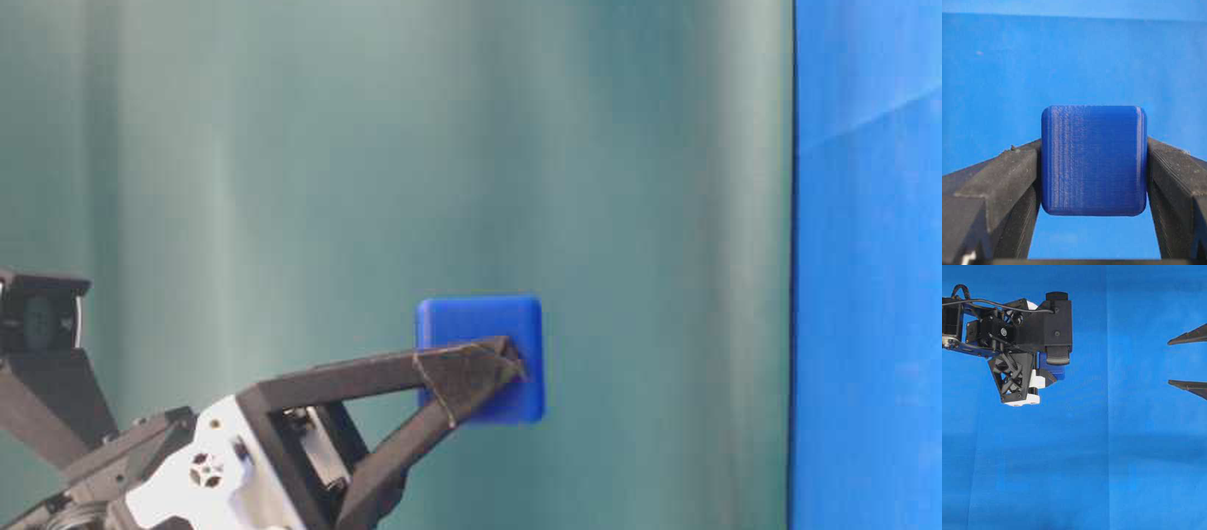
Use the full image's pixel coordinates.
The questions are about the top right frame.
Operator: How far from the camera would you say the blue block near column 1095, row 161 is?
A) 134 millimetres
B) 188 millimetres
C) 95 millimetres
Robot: A
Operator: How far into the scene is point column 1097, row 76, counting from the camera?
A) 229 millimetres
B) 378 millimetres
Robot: B
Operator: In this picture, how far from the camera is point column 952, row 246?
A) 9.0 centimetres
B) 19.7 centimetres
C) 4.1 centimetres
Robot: A
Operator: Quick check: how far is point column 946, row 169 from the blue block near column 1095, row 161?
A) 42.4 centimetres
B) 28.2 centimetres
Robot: B
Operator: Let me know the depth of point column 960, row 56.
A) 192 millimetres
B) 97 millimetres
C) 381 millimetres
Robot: C
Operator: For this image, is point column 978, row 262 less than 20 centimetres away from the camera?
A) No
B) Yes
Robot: B
